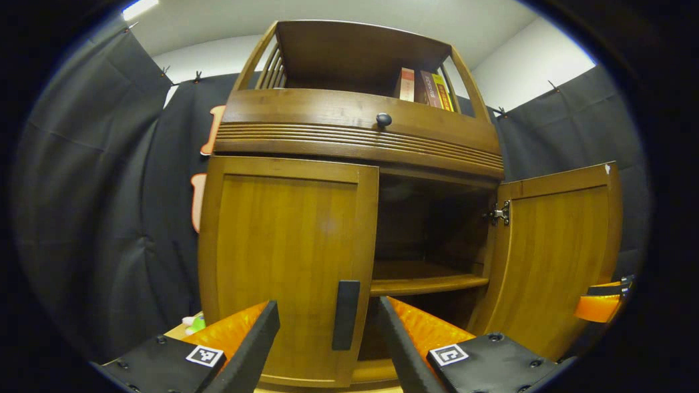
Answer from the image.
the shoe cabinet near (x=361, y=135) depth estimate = 35 cm
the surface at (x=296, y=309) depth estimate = 29 cm
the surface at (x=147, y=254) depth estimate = 61 cm
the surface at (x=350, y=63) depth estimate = 71 cm
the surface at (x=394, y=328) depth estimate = 10 cm
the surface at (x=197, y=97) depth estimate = 86 cm
